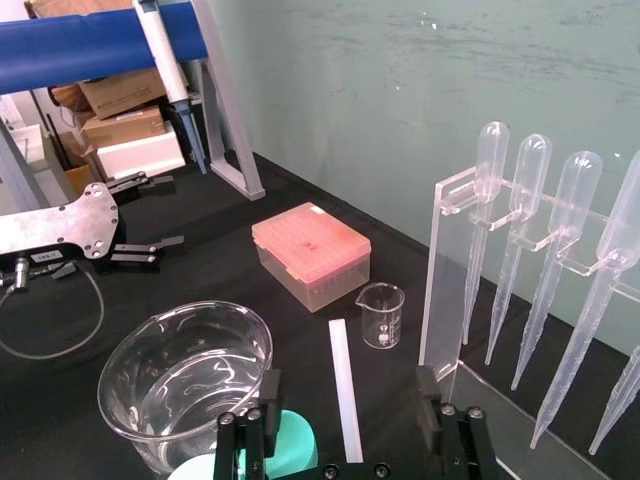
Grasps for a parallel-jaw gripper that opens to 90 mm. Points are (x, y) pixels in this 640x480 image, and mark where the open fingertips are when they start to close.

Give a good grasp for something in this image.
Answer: [[346, 319], [415, 320]]

